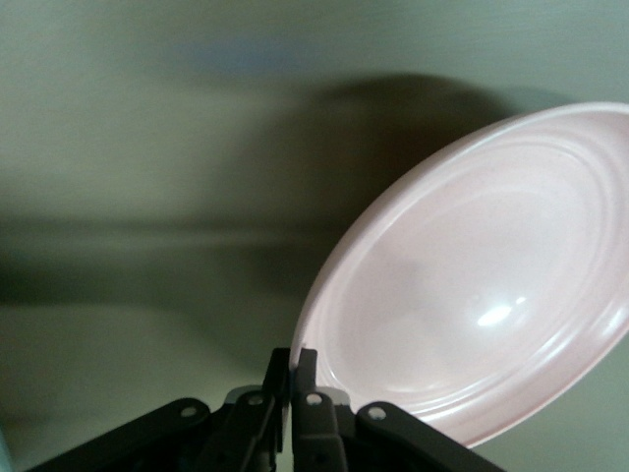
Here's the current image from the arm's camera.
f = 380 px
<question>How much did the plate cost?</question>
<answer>Can't tell from the photo.</answer>
<question>Find the depth of the spot at (98, 342). Tell me briefly.</question>
<answer>20.0 cm from the camera.</answer>
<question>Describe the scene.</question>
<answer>A black two-fingered gripper holds a shiny, pale pink plate by its rim. Behind it is a plain, blurry greyish-green surface with dark shadows across it.</answer>
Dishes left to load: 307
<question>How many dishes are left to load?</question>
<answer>There are 307 dishes left to load.</answer>
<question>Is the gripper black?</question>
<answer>Yes, the gripper is black.</answer>
